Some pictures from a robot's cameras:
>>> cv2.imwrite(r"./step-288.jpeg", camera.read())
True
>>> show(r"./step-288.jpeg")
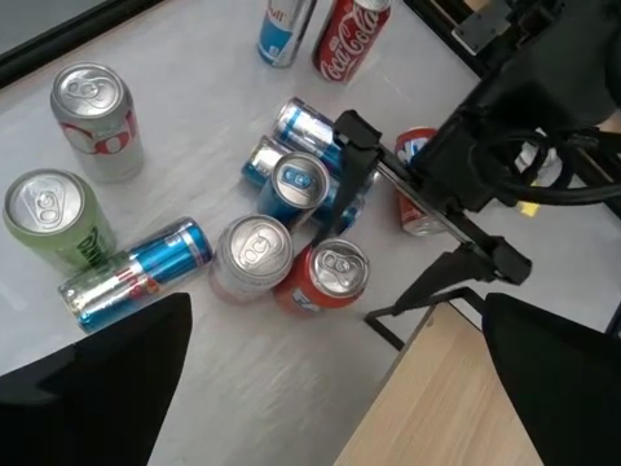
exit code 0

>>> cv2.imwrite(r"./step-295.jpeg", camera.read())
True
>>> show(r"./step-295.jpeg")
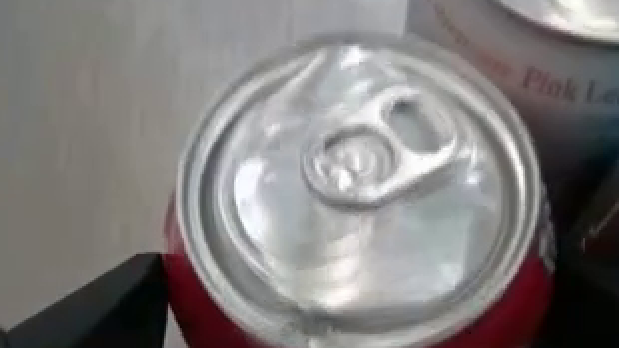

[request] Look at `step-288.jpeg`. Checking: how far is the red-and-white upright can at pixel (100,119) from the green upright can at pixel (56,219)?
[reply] 9.0 centimeters.
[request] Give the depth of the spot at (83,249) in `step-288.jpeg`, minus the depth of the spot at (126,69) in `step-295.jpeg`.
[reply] 6.1 centimeters.
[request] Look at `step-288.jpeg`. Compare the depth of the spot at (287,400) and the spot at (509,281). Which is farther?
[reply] The spot at (287,400).
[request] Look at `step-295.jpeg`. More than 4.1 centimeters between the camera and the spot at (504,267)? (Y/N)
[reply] Y.
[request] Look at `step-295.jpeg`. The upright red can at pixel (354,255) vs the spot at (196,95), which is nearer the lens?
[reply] The upright red can at pixel (354,255).
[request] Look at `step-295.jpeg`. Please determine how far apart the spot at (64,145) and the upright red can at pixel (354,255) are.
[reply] 20.2 centimeters.
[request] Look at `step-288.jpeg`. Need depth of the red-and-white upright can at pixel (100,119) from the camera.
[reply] 33.5 centimeters.
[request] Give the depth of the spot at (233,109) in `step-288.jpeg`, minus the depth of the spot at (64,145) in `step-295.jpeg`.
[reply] 25.3 centimeters.
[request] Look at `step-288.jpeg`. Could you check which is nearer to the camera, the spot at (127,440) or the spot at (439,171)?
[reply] The spot at (127,440).
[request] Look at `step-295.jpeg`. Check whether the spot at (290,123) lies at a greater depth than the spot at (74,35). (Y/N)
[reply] N.
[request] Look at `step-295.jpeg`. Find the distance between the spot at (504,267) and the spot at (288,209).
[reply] 3.0 centimeters.
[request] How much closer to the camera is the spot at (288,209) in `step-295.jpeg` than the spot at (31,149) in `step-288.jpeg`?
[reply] 33.7 centimeters.
